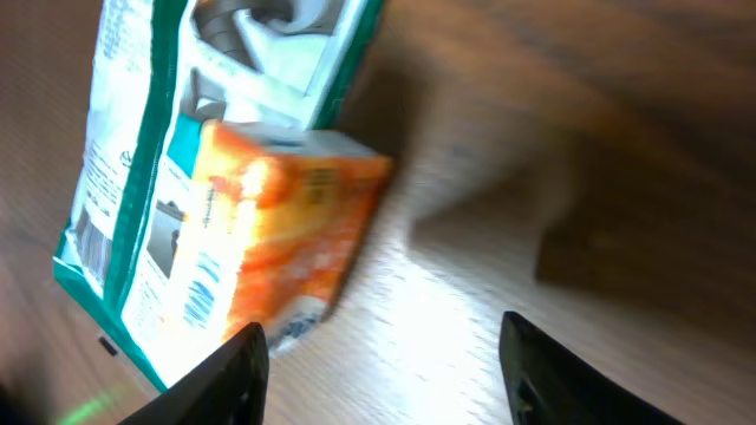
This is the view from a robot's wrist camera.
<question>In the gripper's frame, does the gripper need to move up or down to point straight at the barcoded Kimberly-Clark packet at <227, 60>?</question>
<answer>Up.</answer>
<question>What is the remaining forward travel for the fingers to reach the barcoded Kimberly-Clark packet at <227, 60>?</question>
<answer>Roughly 2.5 in.</answer>
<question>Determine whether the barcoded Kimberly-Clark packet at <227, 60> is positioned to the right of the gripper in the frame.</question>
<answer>Nope.</answer>
